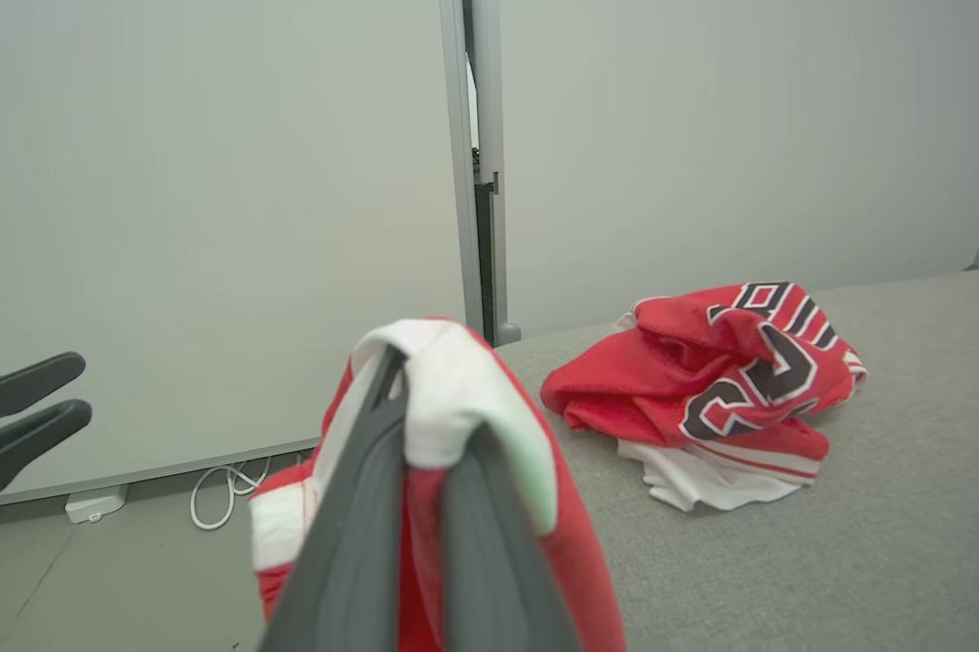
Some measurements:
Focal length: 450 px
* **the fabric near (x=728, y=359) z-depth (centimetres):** 26.0
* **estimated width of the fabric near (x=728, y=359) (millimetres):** 132
